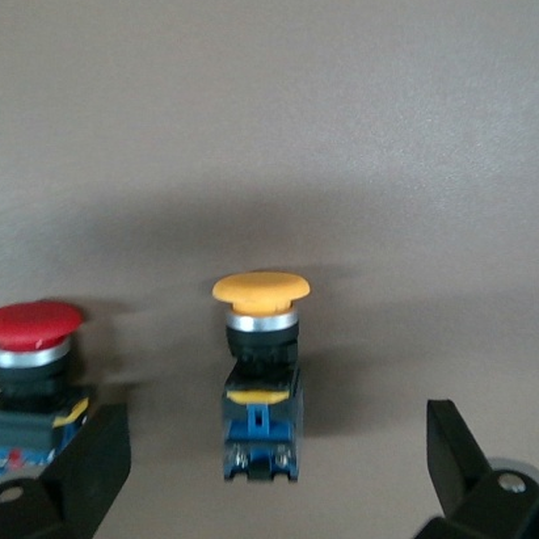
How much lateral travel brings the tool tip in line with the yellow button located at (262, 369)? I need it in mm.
left by 8
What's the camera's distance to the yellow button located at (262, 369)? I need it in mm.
203
